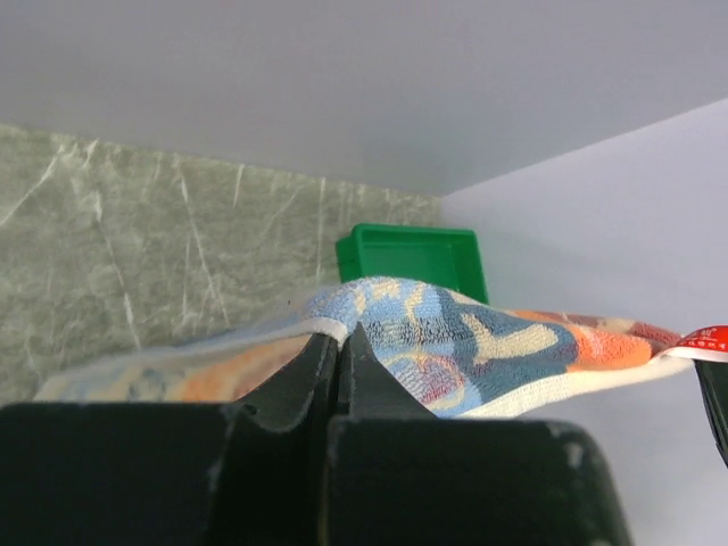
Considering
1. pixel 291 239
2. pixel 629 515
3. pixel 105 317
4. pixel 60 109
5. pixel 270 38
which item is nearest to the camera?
pixel 270 38

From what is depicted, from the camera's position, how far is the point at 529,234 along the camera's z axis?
856mm

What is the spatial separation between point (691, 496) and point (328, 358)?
0.868 metres

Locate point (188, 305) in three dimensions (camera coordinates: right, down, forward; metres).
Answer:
(-0.200, 0.034, 0.509)

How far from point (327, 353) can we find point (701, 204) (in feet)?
2.576

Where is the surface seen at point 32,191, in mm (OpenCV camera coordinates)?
(-311, -80, 415)

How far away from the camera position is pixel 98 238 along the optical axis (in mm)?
451

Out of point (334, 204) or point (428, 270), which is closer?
point (334, 204)

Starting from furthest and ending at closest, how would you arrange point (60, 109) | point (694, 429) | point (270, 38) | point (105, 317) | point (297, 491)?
point (694, 429)
point (105, 317)
point (60, 109)
point (270, 38)
point (297, 491)

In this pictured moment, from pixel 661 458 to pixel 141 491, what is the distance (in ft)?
2.985

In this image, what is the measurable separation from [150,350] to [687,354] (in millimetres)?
466

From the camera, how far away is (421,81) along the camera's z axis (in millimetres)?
461

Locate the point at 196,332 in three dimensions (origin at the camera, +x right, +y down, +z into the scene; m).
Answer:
(-0.191, 0.065, 0.510)

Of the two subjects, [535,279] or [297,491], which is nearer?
[297,491]

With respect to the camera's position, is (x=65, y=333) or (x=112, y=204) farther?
(x=112, y=204)

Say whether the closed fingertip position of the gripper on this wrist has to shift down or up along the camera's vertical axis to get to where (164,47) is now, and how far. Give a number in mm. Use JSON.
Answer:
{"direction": "up", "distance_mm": 197}

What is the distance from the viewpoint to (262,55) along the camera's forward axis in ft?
1.233

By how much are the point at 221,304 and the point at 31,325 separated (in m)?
0.191

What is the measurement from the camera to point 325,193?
70.9cm

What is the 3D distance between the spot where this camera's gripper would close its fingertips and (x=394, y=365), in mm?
24

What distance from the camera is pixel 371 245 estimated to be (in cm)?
76.2

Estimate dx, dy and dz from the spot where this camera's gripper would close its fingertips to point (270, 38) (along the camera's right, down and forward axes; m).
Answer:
(-0.068, -0.209, 0.206)

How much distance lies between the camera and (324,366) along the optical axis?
100 mm

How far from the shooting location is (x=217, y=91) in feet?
1.378

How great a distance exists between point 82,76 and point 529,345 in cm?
40.0

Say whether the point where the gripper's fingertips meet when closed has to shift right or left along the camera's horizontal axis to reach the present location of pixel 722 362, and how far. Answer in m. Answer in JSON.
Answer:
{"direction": "right", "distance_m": 0.221}

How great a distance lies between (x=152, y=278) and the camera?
19.09 inches
